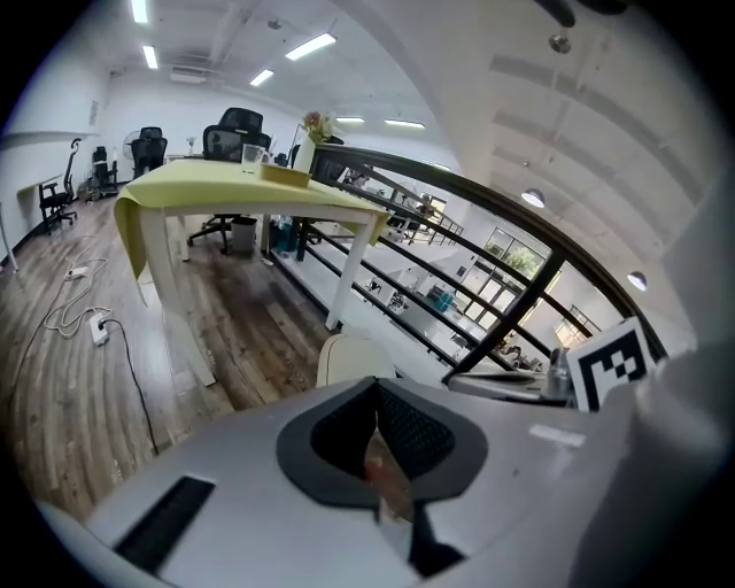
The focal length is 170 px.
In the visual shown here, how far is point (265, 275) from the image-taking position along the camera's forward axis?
1.244 meters

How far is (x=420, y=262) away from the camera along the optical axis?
803 mm

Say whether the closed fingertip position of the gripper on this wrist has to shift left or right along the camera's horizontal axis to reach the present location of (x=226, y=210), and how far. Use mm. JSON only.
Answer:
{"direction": "left", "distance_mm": 317}

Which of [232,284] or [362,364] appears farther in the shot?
[232,284]

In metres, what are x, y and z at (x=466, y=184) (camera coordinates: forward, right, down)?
(0.569, 0.379, -0.431)

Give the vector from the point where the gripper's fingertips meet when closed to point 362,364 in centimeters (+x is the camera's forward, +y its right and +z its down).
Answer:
(36.2, -3.1, 14.8)

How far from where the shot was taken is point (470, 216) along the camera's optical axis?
17.115ft

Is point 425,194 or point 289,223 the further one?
point 425,194

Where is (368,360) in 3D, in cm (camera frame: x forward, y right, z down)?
(49.2, -0.7, 19.5)

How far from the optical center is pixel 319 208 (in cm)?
46.9

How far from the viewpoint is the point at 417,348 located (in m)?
1.061

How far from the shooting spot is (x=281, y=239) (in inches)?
55.16

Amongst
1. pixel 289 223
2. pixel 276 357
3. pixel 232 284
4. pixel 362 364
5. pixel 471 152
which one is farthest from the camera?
pixel 471 152

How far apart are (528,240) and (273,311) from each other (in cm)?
747.3

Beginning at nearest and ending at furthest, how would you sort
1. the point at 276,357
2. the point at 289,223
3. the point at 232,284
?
the point at 276,357 < the point at 232,284 < the point at 289,223

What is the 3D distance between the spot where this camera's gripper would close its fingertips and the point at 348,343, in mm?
426

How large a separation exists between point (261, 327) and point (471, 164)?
196.61 inches

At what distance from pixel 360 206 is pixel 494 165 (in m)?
5.575

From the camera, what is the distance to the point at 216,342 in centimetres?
68.6

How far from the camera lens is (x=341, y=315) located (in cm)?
106.0

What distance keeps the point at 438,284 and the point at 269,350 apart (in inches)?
221.48

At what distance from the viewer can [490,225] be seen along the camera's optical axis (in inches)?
202.08

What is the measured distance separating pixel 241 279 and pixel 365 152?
116.5cm

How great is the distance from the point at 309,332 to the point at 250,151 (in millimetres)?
913

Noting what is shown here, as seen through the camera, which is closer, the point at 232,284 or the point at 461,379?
the point at 461,379

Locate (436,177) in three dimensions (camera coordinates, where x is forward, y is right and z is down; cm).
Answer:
(62.8, 28.0, -49.0)

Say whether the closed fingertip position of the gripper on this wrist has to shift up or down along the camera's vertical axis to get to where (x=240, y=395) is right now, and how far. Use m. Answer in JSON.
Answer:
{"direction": "down", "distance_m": 0.373}
